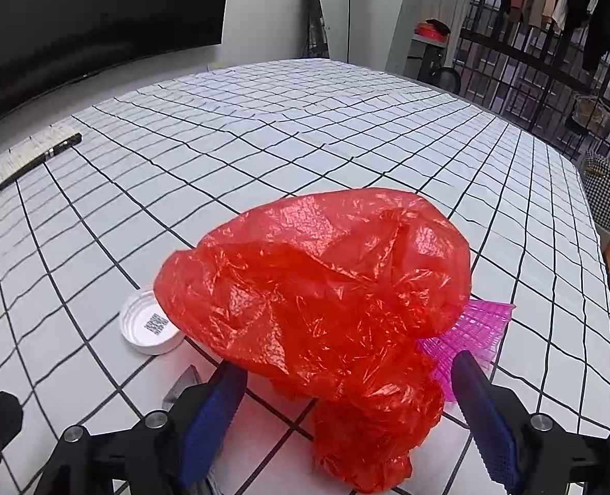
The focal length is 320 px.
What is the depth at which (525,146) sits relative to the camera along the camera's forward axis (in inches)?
21.04

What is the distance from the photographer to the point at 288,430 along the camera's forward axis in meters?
0.123

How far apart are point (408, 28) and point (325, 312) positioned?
2.567 meters

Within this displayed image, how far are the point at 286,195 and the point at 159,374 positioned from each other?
0.558 ft

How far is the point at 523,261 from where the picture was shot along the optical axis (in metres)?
0.229

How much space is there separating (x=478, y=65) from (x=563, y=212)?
354.5cm

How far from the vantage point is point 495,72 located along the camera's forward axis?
267.8 cm

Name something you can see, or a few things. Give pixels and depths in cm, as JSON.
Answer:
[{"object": "red bag", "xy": [327, 290], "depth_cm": 8.6}, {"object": "white cap", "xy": [149, 324], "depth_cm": 15.7}]

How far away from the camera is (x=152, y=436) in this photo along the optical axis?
0.207 ft

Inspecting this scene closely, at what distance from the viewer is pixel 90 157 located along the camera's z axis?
0.302m

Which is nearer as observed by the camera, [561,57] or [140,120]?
[140,120]

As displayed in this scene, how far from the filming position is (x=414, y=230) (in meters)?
0.095

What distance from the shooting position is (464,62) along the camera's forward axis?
9.310ft

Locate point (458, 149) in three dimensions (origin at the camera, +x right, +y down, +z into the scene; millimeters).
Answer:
(217, -149, 407)

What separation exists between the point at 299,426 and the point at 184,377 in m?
0.057

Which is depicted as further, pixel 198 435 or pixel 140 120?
pixel 140 120

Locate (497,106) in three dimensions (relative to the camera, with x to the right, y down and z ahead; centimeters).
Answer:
(211.0, -169.7, 286.3)

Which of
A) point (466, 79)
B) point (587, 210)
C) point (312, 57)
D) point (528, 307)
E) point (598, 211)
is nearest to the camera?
point (528, 307)
